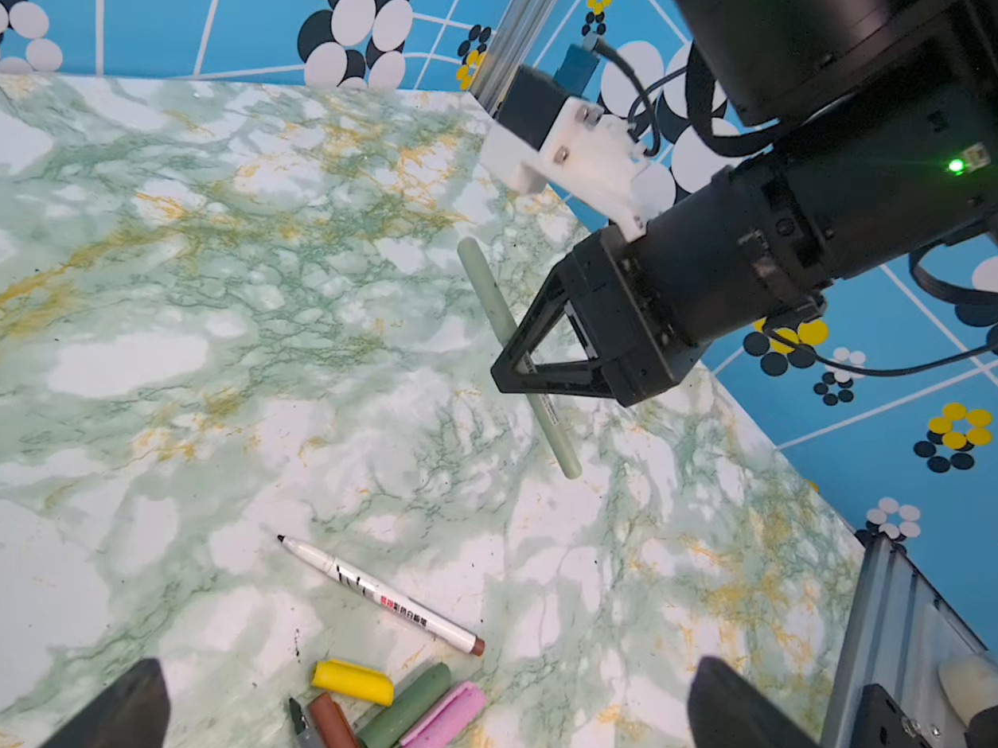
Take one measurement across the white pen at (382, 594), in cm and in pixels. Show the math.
Actual span ≈ 13.1 cm
Opposite edges: (277, 537), (484, 650)
Span in pixels = sqrt((484 - 277)^2 + (650 - 537)^2) = 236 px
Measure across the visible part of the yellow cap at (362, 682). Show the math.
Actual span ≈ 4.0 cm
Opposite edges: (315, 670), (393, 691)
Span in pixels = sqrt((393 - 315)^2 + (691 - 670)^2) = 81 px
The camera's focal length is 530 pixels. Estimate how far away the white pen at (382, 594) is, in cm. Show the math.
Distance = focal length * actual span / span in pixels = 530 * 13.1 / 236 = 29.4 cm
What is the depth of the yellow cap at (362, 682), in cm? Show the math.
Distance = focal length * actual span / span in pixels = 530 * 4.0 / 81 = 26.2 cm
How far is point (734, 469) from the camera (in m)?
0.538
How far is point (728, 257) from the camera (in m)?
0.200
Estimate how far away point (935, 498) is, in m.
0.562
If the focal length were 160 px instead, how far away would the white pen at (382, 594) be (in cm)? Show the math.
Distance = focal length * actual span / span in pixels = 160 * 13.1 / 236 = 8.9 cm
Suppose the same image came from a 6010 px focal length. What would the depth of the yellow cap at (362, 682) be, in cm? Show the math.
Distance = focal length * actual span / span in pixels = 6010 * 4.0 / 81 = 296.8 cm
